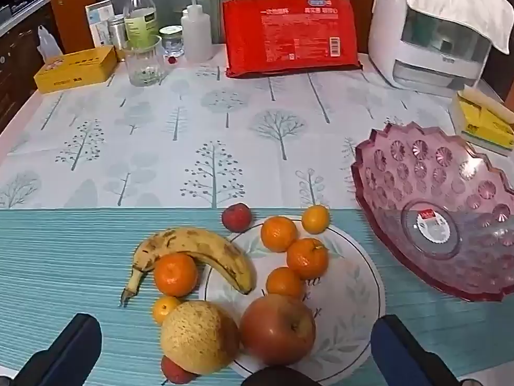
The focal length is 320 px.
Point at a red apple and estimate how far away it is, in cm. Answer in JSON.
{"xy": [276, 330], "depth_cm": 25.6}
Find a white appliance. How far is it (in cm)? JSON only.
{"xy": [434, 27], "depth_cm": 44.6}
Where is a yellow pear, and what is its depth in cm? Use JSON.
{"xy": [197, 336], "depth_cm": 24.2}
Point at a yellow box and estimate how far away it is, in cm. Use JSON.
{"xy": [75, 68], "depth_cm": 57.9}
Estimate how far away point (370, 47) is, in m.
0.607
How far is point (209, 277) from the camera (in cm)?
34.9
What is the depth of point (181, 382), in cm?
26.4
